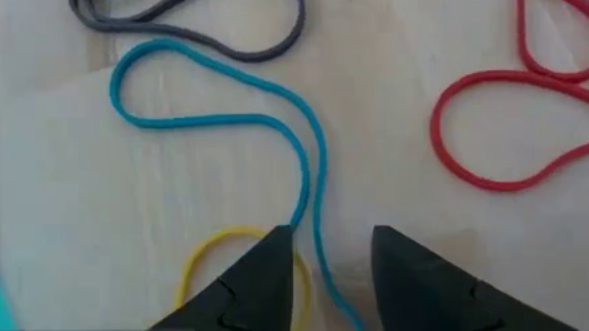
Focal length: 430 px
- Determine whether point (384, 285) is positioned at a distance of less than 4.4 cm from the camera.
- No.
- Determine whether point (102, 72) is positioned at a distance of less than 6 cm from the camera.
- No.
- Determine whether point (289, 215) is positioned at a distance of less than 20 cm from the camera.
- Yes.
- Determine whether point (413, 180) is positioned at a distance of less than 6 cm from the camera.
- No.
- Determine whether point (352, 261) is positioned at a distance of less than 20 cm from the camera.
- Yes.
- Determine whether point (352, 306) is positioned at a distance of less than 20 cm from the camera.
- Yes.
